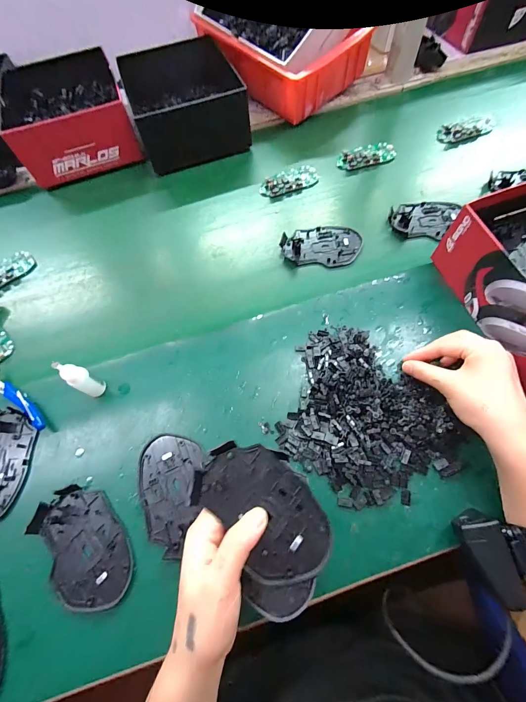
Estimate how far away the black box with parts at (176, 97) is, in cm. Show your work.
Edges: (170, 44), (203, 164)
Actual span: about 22.8 cm
Apparent span = sqrt((203 - 170)^2 + (164 - 44)^2) = 124 px
Focal length: about 310 px
Distance = focal length * actual span / apparent span = 310 * 22.8 / 124 = 57.0 cm
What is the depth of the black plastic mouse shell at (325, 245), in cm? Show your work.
Edges: (278, 245), (362, 245)
Actual span: about 12.2 cm
Apparent span = 362 - 278 = 84 px
Distance = focal length * actual span / apparent span = 310 * 12.2 / 84 = 45.0 cm
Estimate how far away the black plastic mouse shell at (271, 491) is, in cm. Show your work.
Edges: (214, 450), (315, 576)
Actual span: about 12.7 cm
Apparent span = sqrt((315 - 214)^2 + (576 - 450)^2) = 161 px
Distance = focal length * actual span / apparent span = 310 * 12.7 / 161 = 24.5 cm
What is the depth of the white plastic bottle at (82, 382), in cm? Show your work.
Edges: (51, 364), (105, 391)
Actual span: about 6.6 cm
Apparent span = sqrt((105 - 51)^2 + (391 - 364)^2) = 60 px
Distance = focal length * actual span / apparent span = 310 * 6.6 / 60 = 34.1 cm
